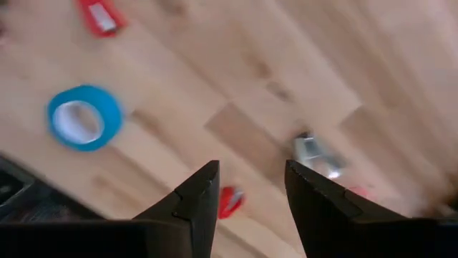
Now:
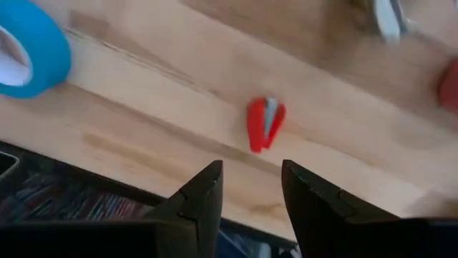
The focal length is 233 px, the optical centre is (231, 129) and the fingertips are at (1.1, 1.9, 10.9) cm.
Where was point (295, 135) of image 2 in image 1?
[242, 213]
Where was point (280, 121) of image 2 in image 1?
[239, 204]
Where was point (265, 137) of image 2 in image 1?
[228, 213]
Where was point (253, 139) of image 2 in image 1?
[220, 210]
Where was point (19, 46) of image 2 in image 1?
[99, 120]
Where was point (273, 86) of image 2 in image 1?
[240, 182]
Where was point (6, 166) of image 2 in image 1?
[16, 189]
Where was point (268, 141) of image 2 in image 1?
[228, 214]
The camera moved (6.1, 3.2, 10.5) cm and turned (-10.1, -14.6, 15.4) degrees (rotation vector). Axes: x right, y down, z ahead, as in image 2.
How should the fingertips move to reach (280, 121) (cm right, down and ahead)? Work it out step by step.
Same point in image 1: (239, 204)
Lens distortion: small
Without the rotation = (239, 204) rotated by (10.1, 14.6, -15.4) degrees = (313, 151)
Shift in x = 313 - 280 = 33 px
Pixels from centre = 313 - 231 = 82 px
Depth = (focal length × move right - pixels from centre × move ahead) / shift = (233 × 6.1 - 82 × 10.5) / 33 = (1421.3 - 861) / 33 = 560.3 / 33 = 17.0 cm
Right of the camera = (x - centre x) × depth / focal length = (280 - 231) × 17.0 / 233 = 3.6 cm
Down from the camera = (y - centre y) × depth / focal length = (121 - 129) × 17.0 / 233 = -0.6 cm
Offset = (right, down, depth) - fingertips = (3.6, -0.6, 17.0) - (1.1, 1.9, 10.9) = (2.5, -2.5, 6.1) cm
Between the fingers? no
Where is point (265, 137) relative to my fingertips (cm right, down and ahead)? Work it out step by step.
Same point in image 1: (228, 213)
Lens distortion: small
Without the rotation = (228, 213) rotated by (10.1, 14.6, -15.4) degrees = (304, 161)
Shift in x = 304 - 265 = 39 px
Pixels from centre = 304 - 231 = 73 px
Depth = (focal length × move right - pixels from centre × move ahead) / shift = (233 × 6.1 - 73 × 10.5) / 39 = (1421.3 - 766.5) / 39 = 654.8 / 39 = 16.8 cm
Right of the camera = (x - centre x) × depth / focal length = (265 - 231) × 16.8 / 233 = 2.5 cm
Down from the camera = (y - centre y) × depth / focal length = (137 - 129) × 16.8 / 233 = 0.6 cm
Offset = (right, down, depth) - fingertips = (2.5, 0.6, 16.8) - (1.1, 1.9, 10.9) = (1.4, -1.3, 5.9) cm
Between the fingers? no
